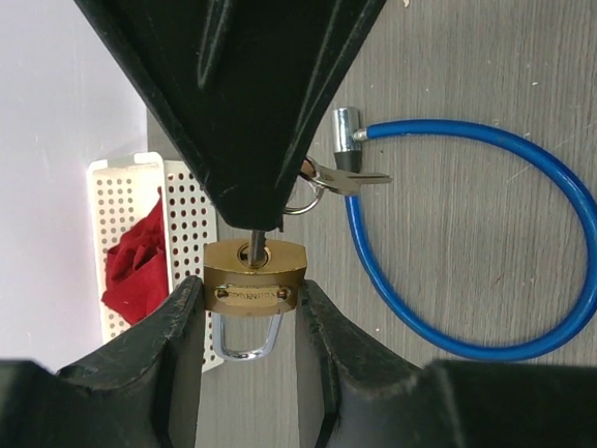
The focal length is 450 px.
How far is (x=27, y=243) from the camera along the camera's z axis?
0.59 m

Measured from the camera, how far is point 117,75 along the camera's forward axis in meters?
0.66

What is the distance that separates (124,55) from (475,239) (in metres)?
0.34

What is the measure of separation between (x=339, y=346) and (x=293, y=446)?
49.8 cm

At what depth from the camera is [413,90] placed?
0.39m

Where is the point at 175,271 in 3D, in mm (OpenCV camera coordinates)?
(-149, 57, 525)

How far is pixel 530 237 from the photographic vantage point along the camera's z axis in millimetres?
340

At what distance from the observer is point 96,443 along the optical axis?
0.05m

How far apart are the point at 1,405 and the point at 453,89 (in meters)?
0.38

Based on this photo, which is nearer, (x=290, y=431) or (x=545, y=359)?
(x=545, y=359)

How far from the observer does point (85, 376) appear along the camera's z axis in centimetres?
6.5

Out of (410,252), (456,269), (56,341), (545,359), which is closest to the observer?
(545,359)

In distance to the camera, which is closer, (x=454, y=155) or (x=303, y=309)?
(x=303, y=309)

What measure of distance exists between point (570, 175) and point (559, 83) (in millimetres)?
63

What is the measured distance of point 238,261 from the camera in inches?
5.01

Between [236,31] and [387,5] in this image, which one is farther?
[387,5]

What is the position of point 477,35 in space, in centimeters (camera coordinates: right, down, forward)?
(13.2, -14.0, 35.1)

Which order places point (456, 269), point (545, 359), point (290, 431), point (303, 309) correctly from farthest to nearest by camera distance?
point (290, 431) → point (456, 269) → point (545, 359) → point (303, 309)

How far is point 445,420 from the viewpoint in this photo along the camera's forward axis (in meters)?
0.04

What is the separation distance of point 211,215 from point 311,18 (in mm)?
505

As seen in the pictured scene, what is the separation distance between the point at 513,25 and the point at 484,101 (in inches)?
2.11

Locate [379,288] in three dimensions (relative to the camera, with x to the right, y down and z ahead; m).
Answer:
(0.072, 0.058, 0.414)

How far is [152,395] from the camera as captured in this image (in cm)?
7.4
